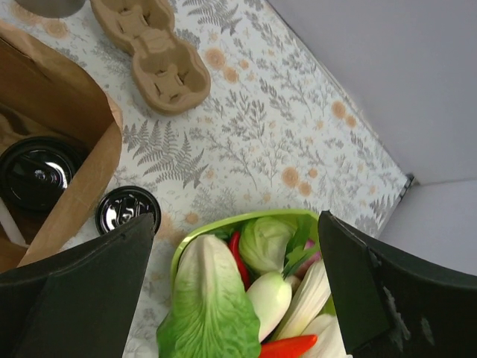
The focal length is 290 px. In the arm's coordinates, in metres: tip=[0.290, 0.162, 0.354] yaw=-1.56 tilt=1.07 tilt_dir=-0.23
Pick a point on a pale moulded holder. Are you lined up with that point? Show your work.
Pale moulded holder: pixel (171, 76)
Spot straight below the gripper: (152, 223)
Offset right in the picture ≈ 0.016 m
Offset up in the picture ≈ 0.234 m
Picture right, in the arm's axes = (cos(yaw), sin(yaw)) = (cos(-1.56), sin(-1.56)) = (0.011, -1.000)
Picture up, in the arm's axes = (-sin(yaw), cos(yaw)) = (1.000, 0.011)
Move = offset right · picture right + offset up · picture up = 0.016 · (0.011, -1.000) + 0.234 · (1.000, 0.011) = (0.234, -0.013) m
Target = tip + move = (0.290, 0.162) + (0.234, -0.013) = (0.524, 0.149) m
Distance to move = √(0.234² + (-0.013)²) = 0.234 m
Lined up (within 0.02 m)? 0.234 ≥ 0.02, so no
